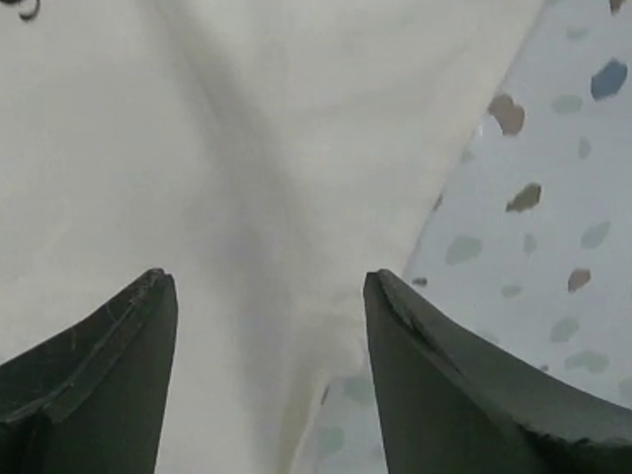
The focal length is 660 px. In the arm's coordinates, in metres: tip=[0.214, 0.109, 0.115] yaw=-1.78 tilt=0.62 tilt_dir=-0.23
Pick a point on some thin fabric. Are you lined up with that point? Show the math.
Thin fabric: at (64, 44)
Where the gripper would land if lowered vertically: (267, 182)
Gap right in the image ~ -0.070 m
Gap up in the image ~ 0.052 m
Image right, in the arm's axes = (cos(yaw), sin(yaw)) = (cos(-1.78), sin(-1.78)) = (-0.208, -0.978)
Image up, in the arm's axes = (-sin(yaw), cos(yaw)) = (0.978, -0.208)
Move = gap right * image right + gap up * image up = -0.070 * (-0.208, -0.978) + 0.052 * (0.978, -0.208) = (0.065, 0.058) m
New position = tip + move = (0.214, 0.109) + (0.065, 0.058) = (0.279, 0.167) m
Distance to move = sqrt(0.065**2 + 0.058**2) = 0.087 m
Lined up (within 0.02 m)? 0.087 >= 0.02, so no
